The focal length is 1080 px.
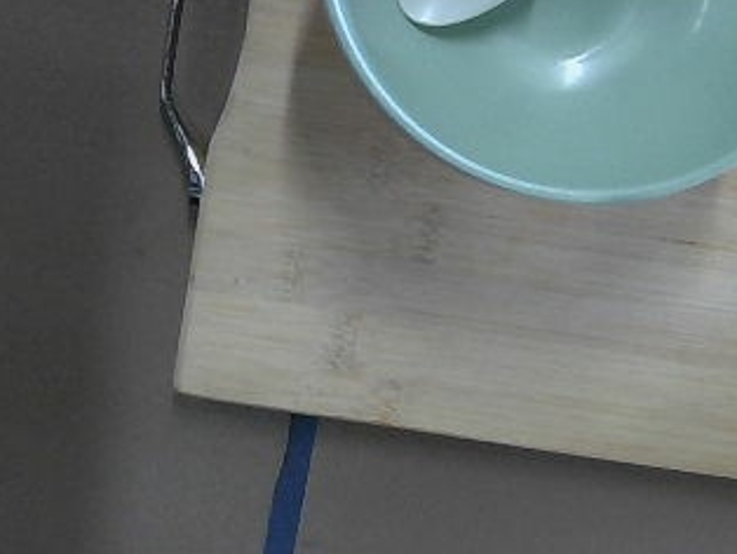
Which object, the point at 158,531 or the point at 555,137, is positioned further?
the point at 158,531

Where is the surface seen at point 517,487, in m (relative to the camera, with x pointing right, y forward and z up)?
(0.049, 0.364, -0.069)

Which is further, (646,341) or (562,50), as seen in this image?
(646,341)

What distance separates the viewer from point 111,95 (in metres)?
0.34

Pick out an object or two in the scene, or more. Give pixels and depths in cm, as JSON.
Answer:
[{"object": "wooden board", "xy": [517, 318], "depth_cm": 34.7}]

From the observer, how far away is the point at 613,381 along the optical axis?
354 millimetres

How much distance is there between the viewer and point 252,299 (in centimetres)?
33.8

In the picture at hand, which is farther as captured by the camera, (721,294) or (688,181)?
(721,294)

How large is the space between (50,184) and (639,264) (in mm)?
189

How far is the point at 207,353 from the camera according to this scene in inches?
13.36

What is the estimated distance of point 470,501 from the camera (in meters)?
0.36

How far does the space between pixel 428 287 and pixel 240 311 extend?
2.33 inches

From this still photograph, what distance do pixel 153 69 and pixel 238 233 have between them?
5.9cm

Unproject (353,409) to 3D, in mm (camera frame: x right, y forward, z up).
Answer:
(-5, 347, -42)

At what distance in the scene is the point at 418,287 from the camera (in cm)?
34.3

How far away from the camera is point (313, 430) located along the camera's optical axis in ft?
1.17

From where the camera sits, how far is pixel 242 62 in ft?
1.07

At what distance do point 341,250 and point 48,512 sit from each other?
12.8cm
